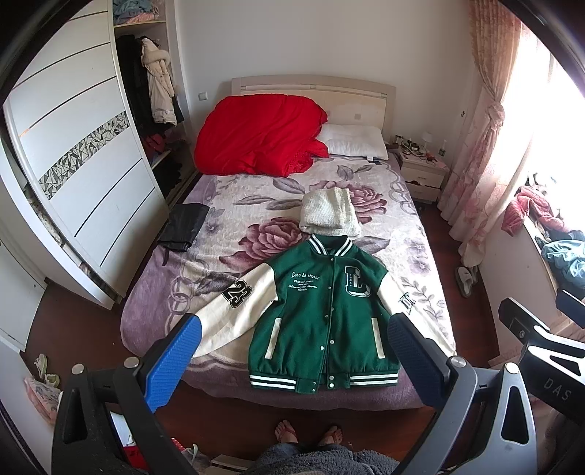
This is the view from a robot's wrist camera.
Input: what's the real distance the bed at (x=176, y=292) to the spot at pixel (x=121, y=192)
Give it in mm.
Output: 942
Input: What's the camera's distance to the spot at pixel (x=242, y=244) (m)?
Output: 0.986
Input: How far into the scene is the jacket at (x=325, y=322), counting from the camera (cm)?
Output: 73.7
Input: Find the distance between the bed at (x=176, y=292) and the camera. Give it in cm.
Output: 82.3
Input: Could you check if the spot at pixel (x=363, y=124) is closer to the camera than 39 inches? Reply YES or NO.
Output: NO
